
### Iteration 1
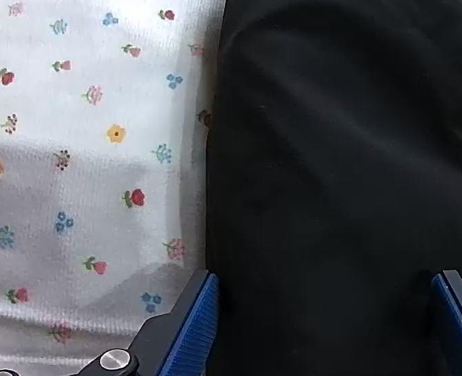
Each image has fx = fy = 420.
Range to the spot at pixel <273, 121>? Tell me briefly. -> Roughly 0.132 m from the viewpoint.
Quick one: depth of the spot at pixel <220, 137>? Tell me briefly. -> Maybe 0.141 m.
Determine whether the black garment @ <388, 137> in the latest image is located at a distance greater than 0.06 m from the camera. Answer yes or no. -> Yes.

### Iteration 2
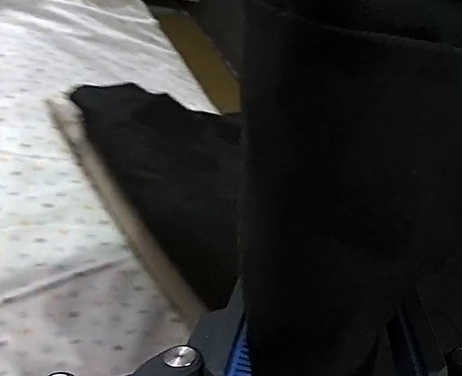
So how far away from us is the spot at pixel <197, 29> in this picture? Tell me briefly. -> I'd say 1.717 m.
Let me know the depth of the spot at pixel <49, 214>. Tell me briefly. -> Somewhere near 0.435 m.
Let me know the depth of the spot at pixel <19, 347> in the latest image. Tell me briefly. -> Roughly 0.327 m.
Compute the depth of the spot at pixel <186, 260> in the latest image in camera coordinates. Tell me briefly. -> 0.429 m or so.
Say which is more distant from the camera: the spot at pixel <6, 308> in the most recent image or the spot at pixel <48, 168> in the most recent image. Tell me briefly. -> The farther one is the spot at pixel <48, 168> in the most recent image.
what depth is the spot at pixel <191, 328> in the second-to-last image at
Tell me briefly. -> Its depth is about 0.100 m.
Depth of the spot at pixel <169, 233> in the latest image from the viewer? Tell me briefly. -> It's 0.433 m away.
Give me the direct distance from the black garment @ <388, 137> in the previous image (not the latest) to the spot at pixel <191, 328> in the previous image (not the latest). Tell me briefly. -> roughly 0.090 m
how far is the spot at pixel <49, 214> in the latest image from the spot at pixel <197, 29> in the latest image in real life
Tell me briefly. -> It comes to 1.464 m.
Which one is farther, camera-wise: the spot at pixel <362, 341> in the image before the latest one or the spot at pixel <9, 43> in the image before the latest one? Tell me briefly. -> That would be the spot at pixel <9, 43> in the image before the latest one.
